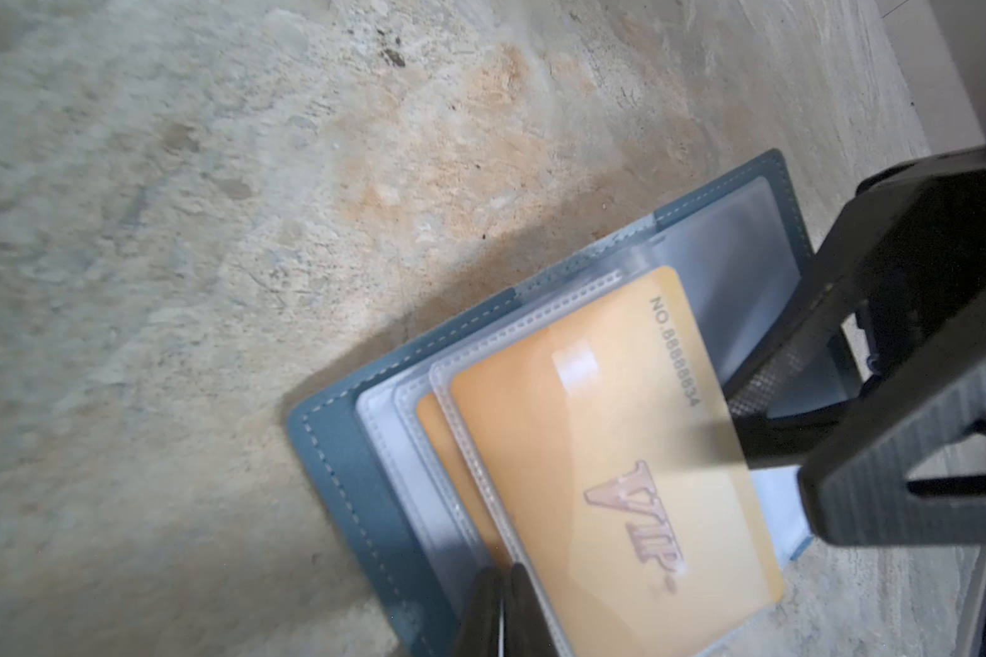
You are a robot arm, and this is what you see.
Please give the horizontal and the vertical move that line up the jaws with the gold credit card at x=594, y=409. Report lengths in cm. Leave out the unit. Positive means right and down.
=> 2.1, -3.5
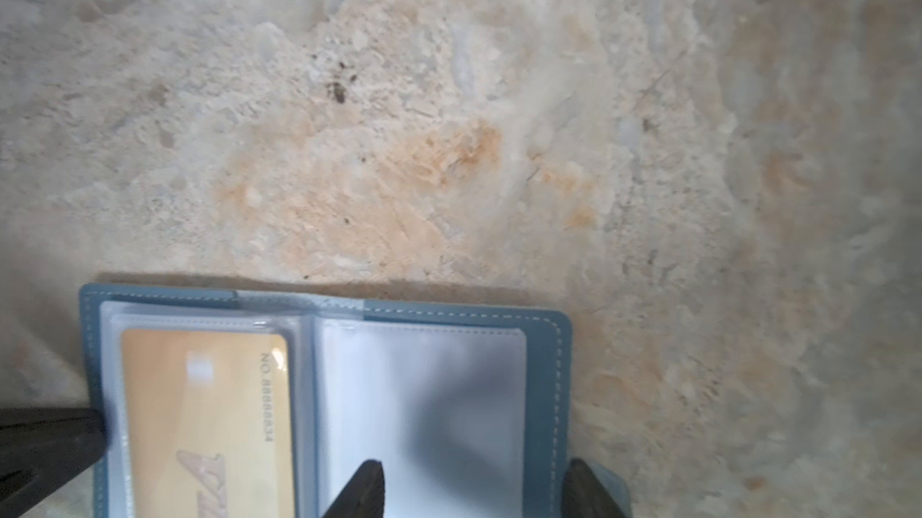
Please give the horizontal and the vertical move that line up the jaws with the gold credit card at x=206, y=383. Report lengths in cm. Leave out the unit. Count right and down as positive.
=> -7.7, -0.5
